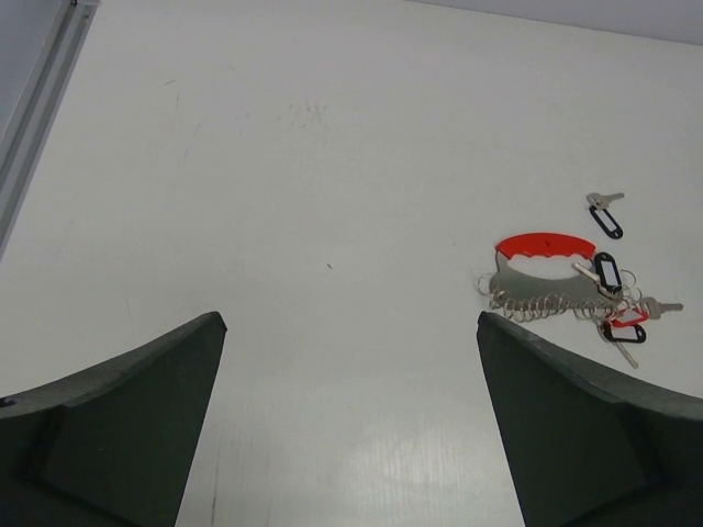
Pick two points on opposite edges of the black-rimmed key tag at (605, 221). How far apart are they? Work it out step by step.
Actual size ≈ 4.8 cm
Endpoints: (593, 205), (620, 239)
Size in the image = sqrt((620 - 593)^2 + (239 - 205)^2) = 43 px
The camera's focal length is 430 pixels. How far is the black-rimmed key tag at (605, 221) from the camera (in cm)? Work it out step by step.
Depth = focal length * actual size / size in the image = 430 * 4.8 / 43 = 48.0 cm
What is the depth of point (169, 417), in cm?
10.6
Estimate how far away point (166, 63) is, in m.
0.492
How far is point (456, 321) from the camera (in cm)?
41.5
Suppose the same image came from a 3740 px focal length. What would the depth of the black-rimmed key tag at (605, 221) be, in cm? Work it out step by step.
Depth = focal length * actual size / size in the image = 3740 * 4.8 / 43 = 417.5 cm
